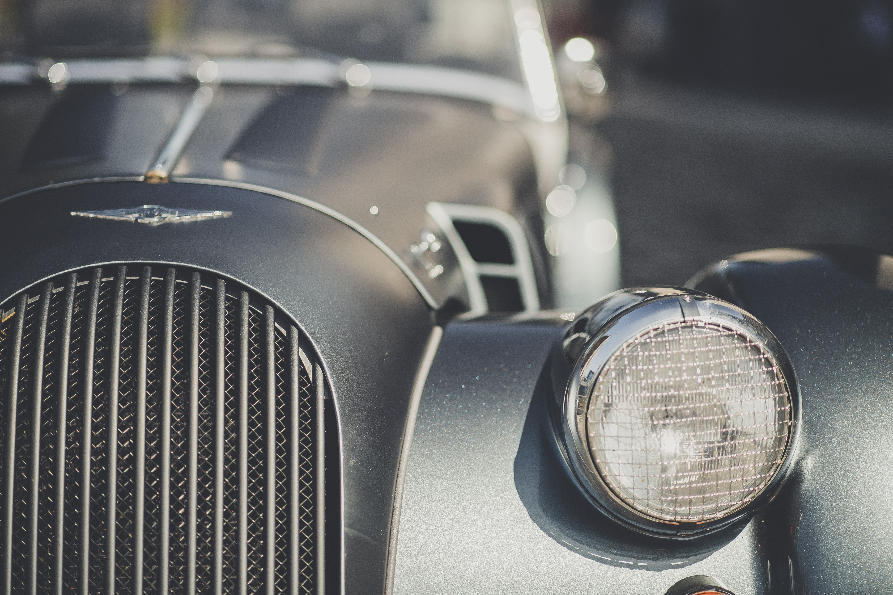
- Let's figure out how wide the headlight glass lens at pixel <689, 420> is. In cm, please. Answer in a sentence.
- The real-world width of the headlight glass lens at pixel <689, 420> is close to 17.4 cm.
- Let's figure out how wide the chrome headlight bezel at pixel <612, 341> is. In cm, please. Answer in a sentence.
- The real-world width of the chrome headlight bezel at pixel <612, 341> is close to 20.7 cm.
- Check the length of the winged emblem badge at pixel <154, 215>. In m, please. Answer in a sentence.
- In real life, the winged emblem badge at pixel <154, 215> is about 0.145 m long.
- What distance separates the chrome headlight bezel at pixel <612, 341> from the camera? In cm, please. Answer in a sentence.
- From the viewpoint of this photo, the chrome headlight bezel at pixel <612, 341> is 105.2 cm away.
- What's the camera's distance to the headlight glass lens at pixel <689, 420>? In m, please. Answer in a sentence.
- The distance between the lens and the headlight glass lens at pixel <689, 420> is 1.042 m.
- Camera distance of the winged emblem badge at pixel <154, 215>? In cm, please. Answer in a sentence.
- The winged emblem badge at pixel <154, 215> lies at roughly 113.5 cm from the camera.
